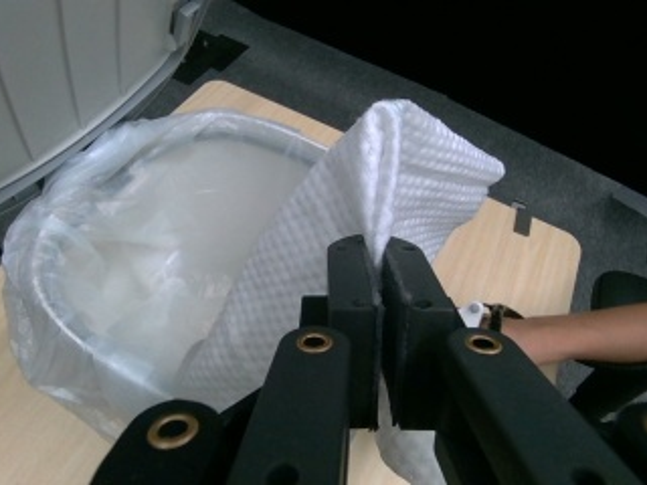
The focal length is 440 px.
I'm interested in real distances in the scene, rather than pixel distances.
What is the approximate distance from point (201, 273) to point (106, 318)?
5.46 inches

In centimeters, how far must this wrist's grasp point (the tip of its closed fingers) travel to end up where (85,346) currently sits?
16.6

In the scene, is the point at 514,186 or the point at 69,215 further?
the point at 514,186

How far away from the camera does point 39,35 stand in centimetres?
18.3

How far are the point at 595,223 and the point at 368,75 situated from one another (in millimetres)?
1002

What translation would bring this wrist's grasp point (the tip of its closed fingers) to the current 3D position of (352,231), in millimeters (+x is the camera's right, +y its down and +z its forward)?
(-3, -11, 15)

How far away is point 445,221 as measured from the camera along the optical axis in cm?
18.1

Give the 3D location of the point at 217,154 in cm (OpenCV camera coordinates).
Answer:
(-7.8, -6.5, 32.6)

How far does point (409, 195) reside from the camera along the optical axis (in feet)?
0.493

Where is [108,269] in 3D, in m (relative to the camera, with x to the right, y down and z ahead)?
(-0.143, 0.018, 0.294)

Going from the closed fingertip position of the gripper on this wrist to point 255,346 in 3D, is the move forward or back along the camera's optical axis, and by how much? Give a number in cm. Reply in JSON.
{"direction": "forward", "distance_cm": 5.4}

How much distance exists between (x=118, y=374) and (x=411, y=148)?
0.169 metres

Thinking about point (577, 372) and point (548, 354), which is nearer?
point (548, 354)

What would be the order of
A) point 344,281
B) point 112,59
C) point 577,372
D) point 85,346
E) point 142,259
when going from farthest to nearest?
1. point 577,372
2. point 142,259
3. point 112,59
4. point 85,346
5. point 344,281

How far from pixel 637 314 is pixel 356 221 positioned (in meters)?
0.428

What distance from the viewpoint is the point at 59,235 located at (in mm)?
248

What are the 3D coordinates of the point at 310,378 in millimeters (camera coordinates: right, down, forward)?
(-2, 19, 62)

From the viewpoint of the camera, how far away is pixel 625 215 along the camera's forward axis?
1.549m

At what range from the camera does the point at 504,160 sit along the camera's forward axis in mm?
1621

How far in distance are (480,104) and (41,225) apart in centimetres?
149.8

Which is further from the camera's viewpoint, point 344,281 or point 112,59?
point 112,59

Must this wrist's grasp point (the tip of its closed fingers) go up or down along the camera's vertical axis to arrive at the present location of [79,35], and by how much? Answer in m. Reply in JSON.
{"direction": "up", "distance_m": 0.103}

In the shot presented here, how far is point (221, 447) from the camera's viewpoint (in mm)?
55

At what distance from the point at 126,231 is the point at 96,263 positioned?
28 mm

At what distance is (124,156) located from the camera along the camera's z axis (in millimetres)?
269

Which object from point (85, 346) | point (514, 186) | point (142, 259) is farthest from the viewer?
point (514, 186)

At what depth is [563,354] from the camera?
40.7 cm
